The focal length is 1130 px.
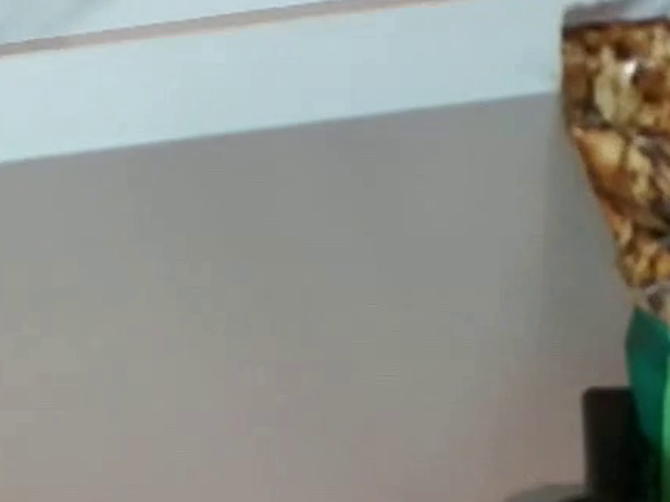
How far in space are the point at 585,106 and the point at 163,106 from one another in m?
0.056

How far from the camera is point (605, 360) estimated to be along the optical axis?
0.547 feet

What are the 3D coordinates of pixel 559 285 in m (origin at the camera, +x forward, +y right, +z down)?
(0.160, 0.032, 0.005)

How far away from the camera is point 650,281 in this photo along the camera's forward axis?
0.137 m

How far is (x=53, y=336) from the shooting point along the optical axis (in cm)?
17.5

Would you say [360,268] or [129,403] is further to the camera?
[129,403]

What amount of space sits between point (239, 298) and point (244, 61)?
1.30 inches

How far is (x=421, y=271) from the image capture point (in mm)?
162

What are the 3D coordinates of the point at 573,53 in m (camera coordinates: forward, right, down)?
(0.139, 0.029, -0.025)

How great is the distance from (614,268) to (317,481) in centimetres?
6.5

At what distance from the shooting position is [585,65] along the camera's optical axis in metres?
0.138

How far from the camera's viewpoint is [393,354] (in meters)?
0.172

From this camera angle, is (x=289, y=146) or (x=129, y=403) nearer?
(x=289, y=146)

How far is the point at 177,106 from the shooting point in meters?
0.157

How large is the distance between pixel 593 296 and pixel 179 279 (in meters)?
0.059

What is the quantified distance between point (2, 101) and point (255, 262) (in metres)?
0.039

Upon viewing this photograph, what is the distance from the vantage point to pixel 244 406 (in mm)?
181

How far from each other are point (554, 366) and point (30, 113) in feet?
0.265

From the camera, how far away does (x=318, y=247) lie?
0.527ft

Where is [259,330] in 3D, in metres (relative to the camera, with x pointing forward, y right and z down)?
(0.171, -0.011, 0.012)
